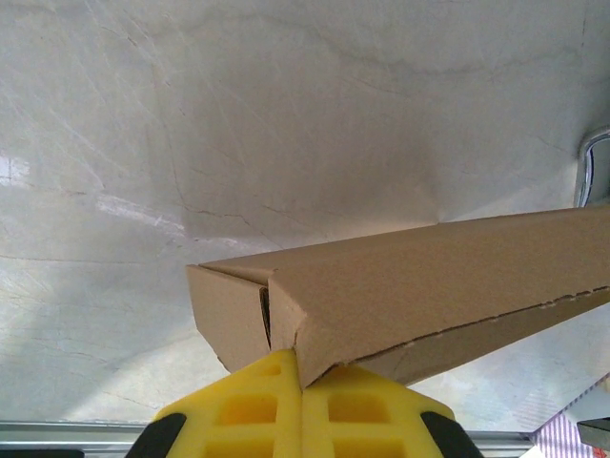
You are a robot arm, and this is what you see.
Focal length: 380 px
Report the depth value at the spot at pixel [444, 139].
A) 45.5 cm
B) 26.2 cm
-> B
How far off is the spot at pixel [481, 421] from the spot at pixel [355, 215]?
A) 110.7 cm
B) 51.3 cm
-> B
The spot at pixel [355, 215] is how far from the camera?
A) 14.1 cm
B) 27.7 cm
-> B
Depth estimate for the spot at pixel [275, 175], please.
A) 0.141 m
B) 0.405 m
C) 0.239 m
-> C
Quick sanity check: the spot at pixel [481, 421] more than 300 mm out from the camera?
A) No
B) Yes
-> B
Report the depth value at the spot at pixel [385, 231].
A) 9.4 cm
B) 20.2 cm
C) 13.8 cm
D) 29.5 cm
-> D
